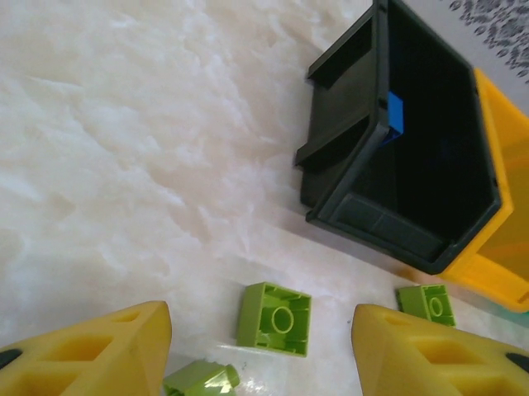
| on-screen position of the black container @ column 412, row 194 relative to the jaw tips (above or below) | above |
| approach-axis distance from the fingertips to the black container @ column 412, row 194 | 7 inches |
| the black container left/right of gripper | right |
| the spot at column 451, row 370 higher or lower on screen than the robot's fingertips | lower |
